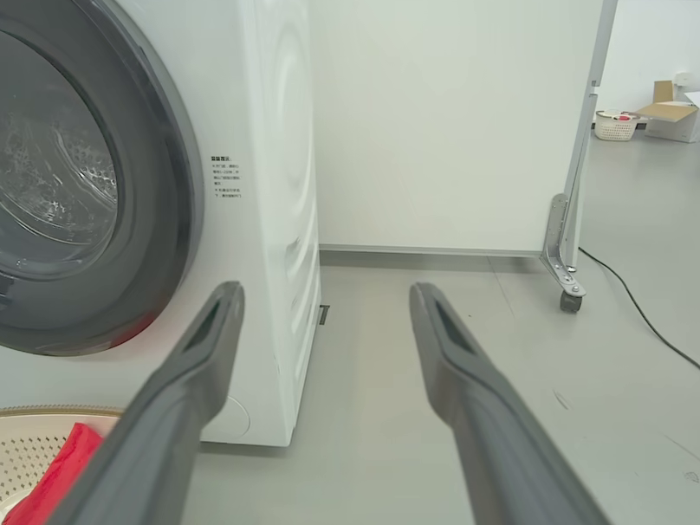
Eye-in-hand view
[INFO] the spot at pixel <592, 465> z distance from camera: 63.0 centimetres.
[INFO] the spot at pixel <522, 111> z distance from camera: 99.6 centimetres.
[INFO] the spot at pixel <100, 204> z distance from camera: 48.8 centimetres.
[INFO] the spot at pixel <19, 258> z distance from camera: 51.1 centimetres.
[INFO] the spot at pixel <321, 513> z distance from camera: 55.7 centimetres.
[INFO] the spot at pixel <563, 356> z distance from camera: 86.2 centimetres.
